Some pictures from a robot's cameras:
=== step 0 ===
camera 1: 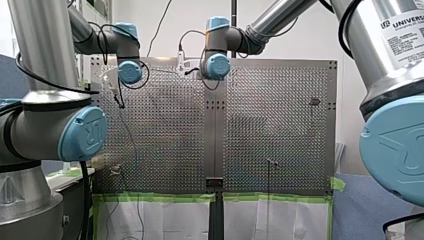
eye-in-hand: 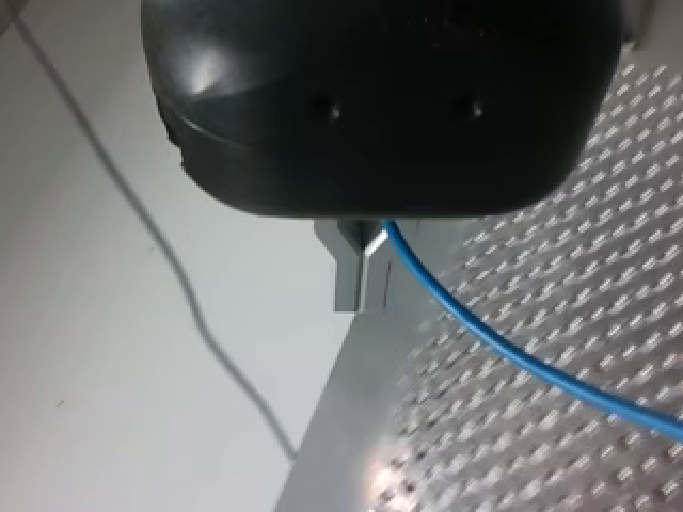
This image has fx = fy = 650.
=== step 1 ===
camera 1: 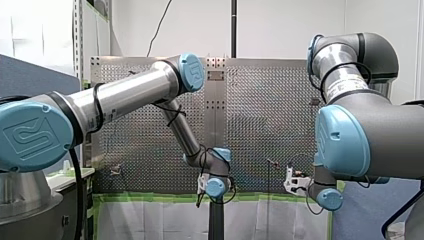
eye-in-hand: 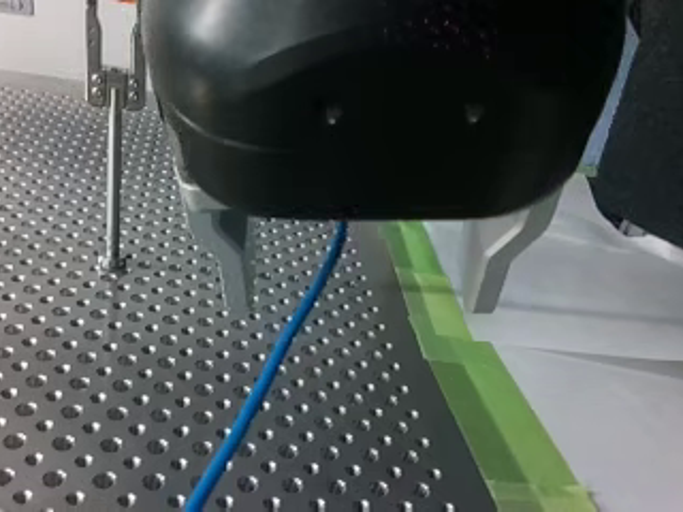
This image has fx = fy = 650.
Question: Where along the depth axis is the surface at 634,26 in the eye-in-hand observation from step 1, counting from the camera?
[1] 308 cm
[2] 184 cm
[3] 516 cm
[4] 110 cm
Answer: [4] 110 cm

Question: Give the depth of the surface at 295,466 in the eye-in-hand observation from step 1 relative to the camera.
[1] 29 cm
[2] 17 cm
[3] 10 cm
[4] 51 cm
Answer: [1] 29 cm

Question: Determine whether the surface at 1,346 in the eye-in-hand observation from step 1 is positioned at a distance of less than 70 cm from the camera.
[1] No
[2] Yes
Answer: [2] Yes

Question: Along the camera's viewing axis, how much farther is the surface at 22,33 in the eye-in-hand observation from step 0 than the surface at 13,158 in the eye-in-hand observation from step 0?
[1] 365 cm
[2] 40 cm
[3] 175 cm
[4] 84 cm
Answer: [2] 40 cm

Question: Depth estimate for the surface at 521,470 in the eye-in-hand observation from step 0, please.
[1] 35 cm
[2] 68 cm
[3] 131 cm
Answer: [1] 35 cm

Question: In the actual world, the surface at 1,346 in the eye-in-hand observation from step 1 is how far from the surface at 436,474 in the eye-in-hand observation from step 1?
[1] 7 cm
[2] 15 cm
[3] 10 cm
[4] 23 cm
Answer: [4] 23 cm

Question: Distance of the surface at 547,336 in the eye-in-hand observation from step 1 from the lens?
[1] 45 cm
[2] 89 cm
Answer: [1] 45 cm

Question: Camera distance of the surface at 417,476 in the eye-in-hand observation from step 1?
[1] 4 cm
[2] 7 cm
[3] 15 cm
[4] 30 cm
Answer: [4] 30 cm

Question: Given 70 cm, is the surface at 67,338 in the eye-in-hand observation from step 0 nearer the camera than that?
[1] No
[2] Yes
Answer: [1] No

